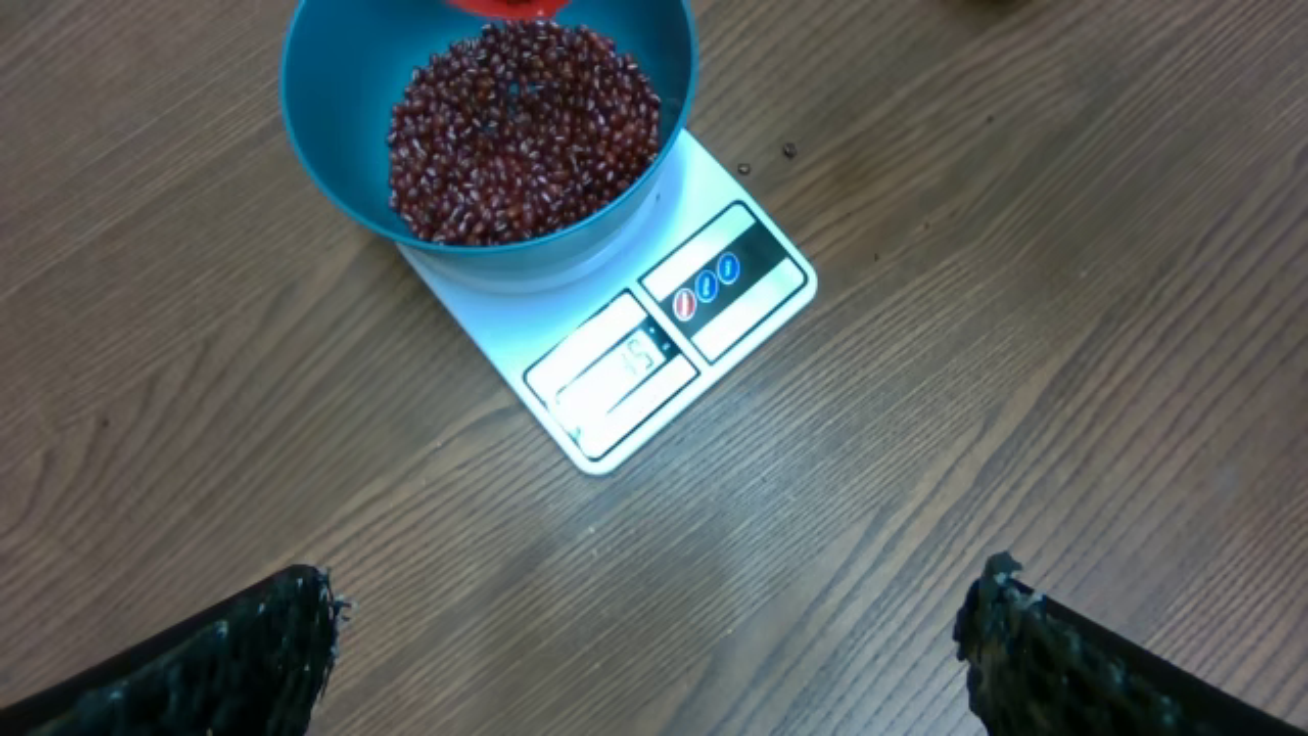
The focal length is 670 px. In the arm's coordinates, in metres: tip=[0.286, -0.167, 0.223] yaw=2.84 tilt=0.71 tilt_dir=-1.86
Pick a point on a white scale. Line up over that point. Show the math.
White scale: at (610, 336)
Where the gripper would land: (661, 559)
Offset right in the picture ≈ -0.025 m
Offset up in the picture ≈ 0.105 m
Picture right, in the arm's axes = (cos(yaw), sin(yaw)) = (cos(2.84), sin(2.84)) = (-0.955, 0.297)
Picture up, in the arm's axes = (-sin(yaw), cos(yaw)) = (-0.297, -0.955)
Move = offset right * picture right + offset up * picture up = -0.025 * (-0.955, 0.297) + 0.105 * (-0.297, -0.955) = (-0.007, -0.108) m
Target = tip + move = (0.286, -0.167) + (-0.007, -0.108) = (0.279, -0.275) m
Distance to move = sqrt((-0.007)^2 + (-0.108)^2) = 0.108 m
Lined up before the move (within 0.02 m)? 0.108 >= 0.02, so no
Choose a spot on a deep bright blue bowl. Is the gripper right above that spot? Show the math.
Deep bright blue bowl: at (360, 41)
Where the gripper would land: (661, 559)
Offset right in the picture ≈ -0.137 m
Offset up in the picture ≈ 0.226 m
Picture right, in the arm's axes = (cos(yaw), sin(yaw)) = (cos(2.84), sin(2.84)) = (-0.955, 0.297)
Picture up, in the arm's axes = (-sin(yaw), cos(yaw)) = (-0.297, -0.955)
Move = offset right * picture right + offset up * picture up = -0.137 * (-0.955, 0.297) + 0.226 * (-0.297, -0.955) = (0.064, -0.257) m
Target = tip + move = (0.286, -0.167) + (0.064, -0.257) = (0.350, -0.424) m
Distance to move = sqrt(0.064^2 + (-0.257)^2) = 0.265 m
Lined up (within 0.02 m)? 0.265 >= 0.02, so no
